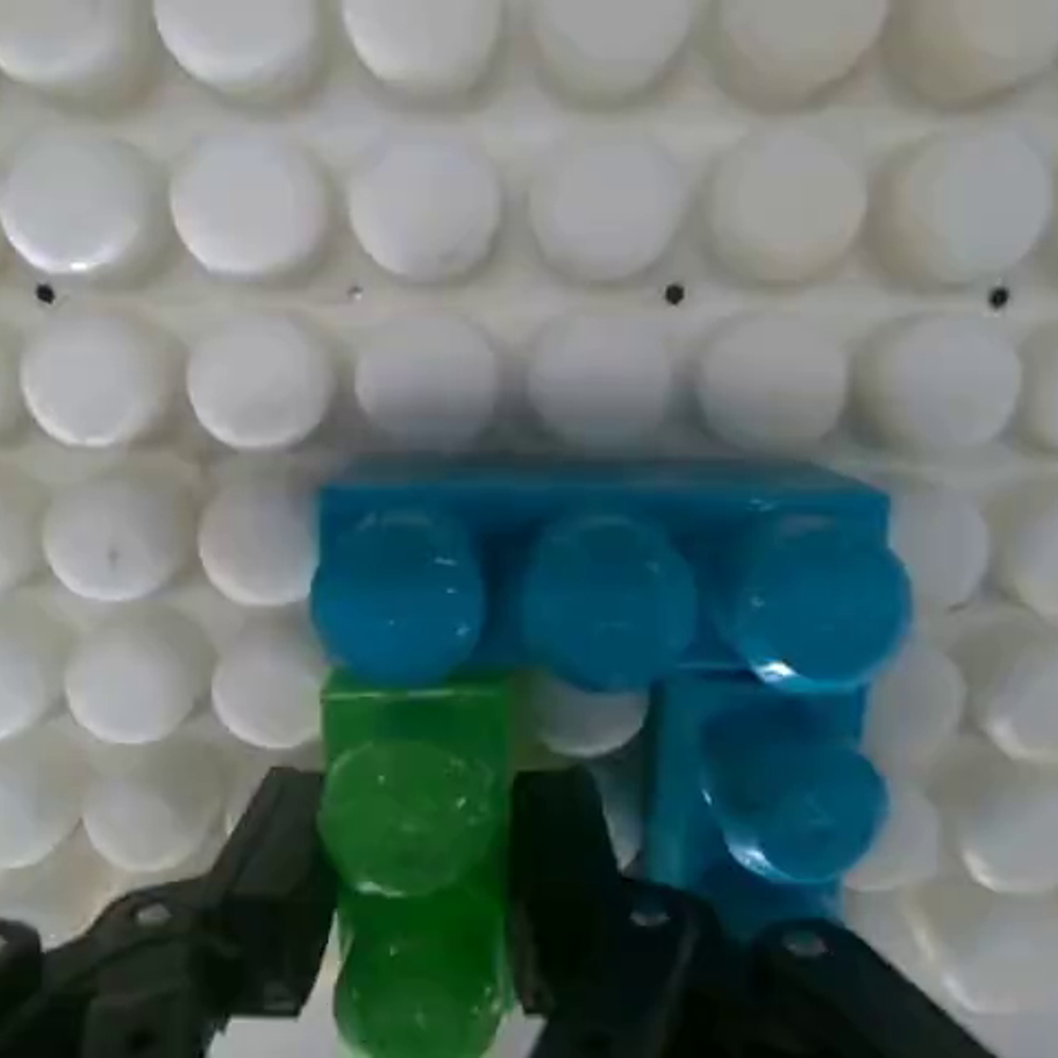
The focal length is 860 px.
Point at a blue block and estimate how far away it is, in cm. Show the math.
Pixel: (607, 574)
Endpoints: (318, 572), (905, 579)
Size in the image = √((905 - 318)² + (579 - 572)²) = 587 px
Actual size ≈ 8.9 cm
Distance = focal length · actual size / size in the image = 860 · 8.9 / 587 = 13.0 cm
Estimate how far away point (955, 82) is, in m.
0.143
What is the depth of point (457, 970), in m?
0.119
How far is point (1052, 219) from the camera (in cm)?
15.0
